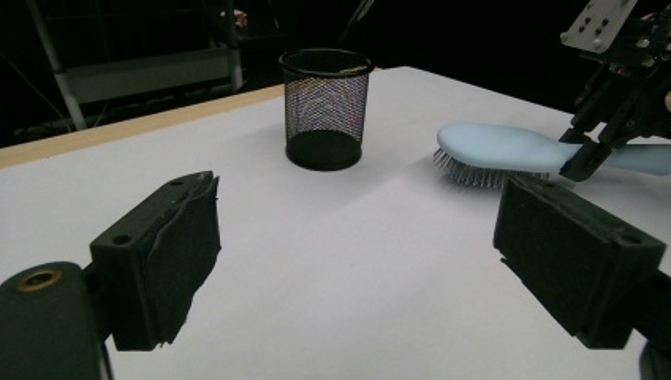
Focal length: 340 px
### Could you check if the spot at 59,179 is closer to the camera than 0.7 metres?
yes

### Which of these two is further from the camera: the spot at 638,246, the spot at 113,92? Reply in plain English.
The spot at 113,92 is more distant.

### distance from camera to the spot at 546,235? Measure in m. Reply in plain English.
Maybe 0.08 metres.

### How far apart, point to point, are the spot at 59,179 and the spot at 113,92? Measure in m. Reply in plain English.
1.42 metres

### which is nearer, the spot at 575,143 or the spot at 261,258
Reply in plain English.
The spot at 261,258 is closest.

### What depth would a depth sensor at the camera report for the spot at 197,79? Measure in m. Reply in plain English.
That's 1.67 metres.

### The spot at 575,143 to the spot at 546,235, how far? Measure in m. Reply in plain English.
approx 0.32 metres

